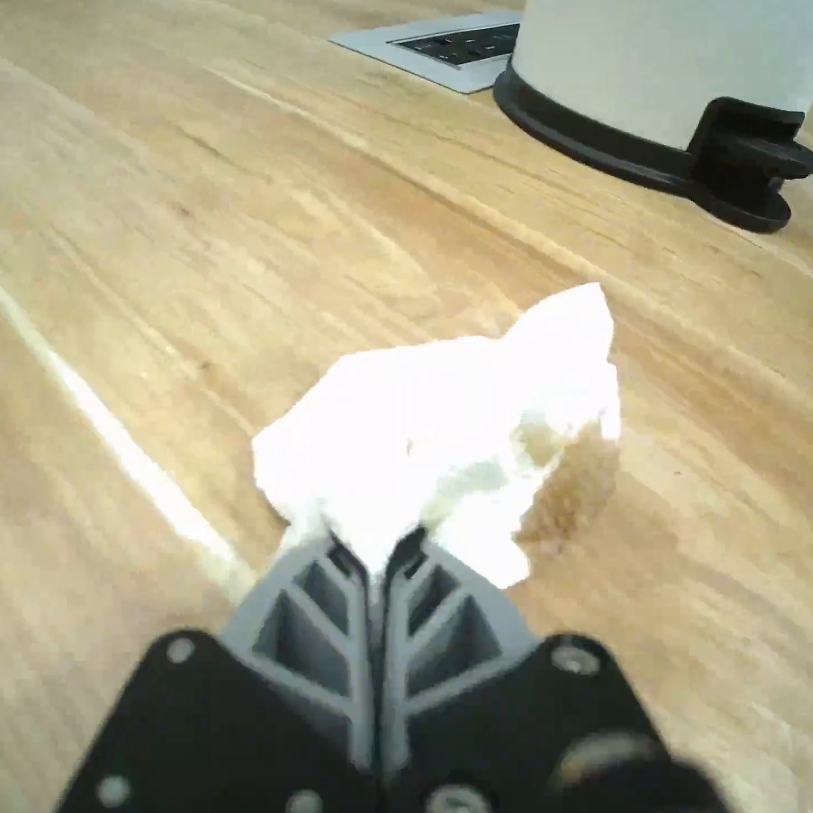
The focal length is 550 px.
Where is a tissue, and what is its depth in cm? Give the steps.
Position in the image: (480, 440)
Endpoints: (280, 514), (620, 413)
Size in the image = √((620 - 280)² + (514 - 413)²) = 355 px
Actual size ≈ 7.9 cm
Distance = focal length · actual size / size in the image = 550 · 7.9 / 355 = 12.2 cm
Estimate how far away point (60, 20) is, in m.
0.36
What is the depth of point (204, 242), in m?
0.19
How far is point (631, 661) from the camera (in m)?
0.11
